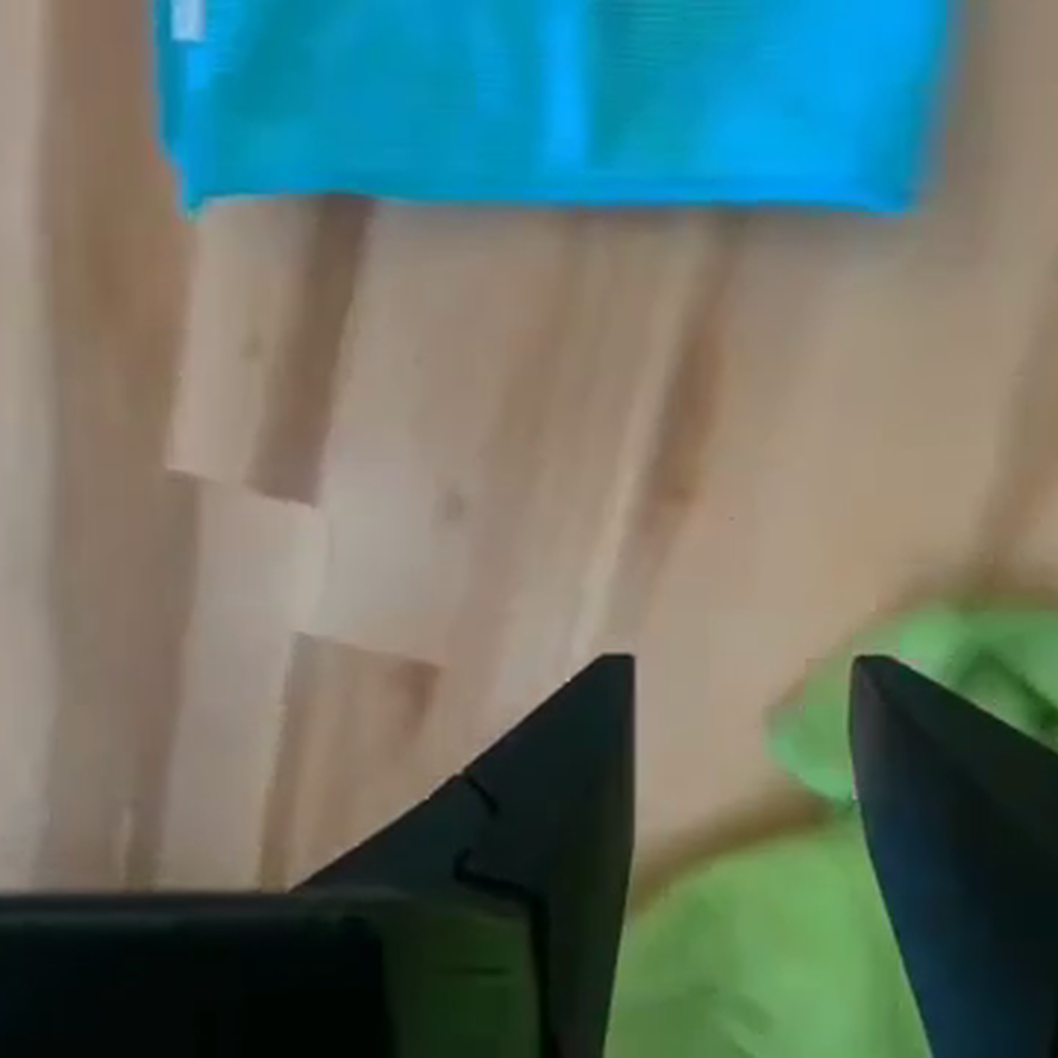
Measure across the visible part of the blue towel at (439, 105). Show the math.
Real size: about 19.4 cm
Edges: (163, 105), (933, 105)
Size in pixels = 933 - 163 = 770 px
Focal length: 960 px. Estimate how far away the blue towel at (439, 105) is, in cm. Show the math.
Depth = focal length * real size / size in pixels = 960 * 19.4 / 770 = 24.2 cm
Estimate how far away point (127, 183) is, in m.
0.249
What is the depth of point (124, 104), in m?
0.244
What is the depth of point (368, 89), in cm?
23.6
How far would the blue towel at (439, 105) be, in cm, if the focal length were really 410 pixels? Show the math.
Depth = focal length * real size / size in pixels = 410 * 19.4 / 770 = 10.3 cm
